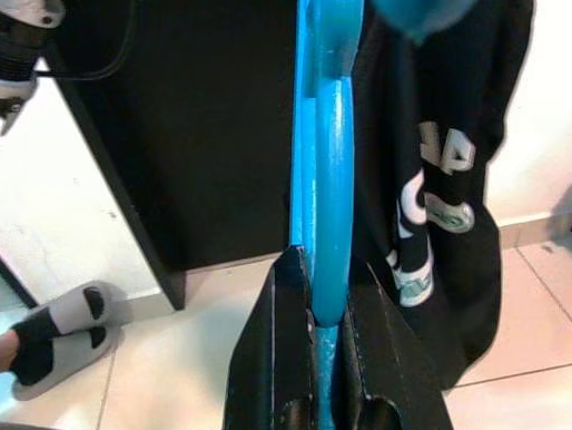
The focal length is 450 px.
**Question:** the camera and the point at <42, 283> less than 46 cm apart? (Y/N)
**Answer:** N.

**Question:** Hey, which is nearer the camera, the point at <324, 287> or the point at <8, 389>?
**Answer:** point at <324, 287>

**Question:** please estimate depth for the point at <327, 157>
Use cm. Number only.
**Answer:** 7

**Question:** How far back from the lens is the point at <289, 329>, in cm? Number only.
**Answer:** 7

